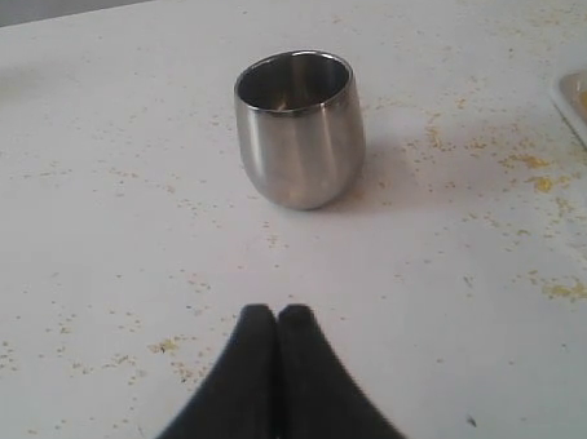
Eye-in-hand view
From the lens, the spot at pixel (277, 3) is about 24.0 inches away.
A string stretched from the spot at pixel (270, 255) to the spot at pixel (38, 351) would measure 5.0 inches.
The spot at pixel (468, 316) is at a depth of 12.0 inches.
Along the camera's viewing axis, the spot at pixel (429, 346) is 11.6 inches out.
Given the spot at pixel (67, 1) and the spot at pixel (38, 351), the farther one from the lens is the spot at pixel (67, 1).
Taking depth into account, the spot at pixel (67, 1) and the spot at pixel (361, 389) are 25.6 inches apart.
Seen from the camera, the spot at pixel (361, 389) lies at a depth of 11.0 inches.
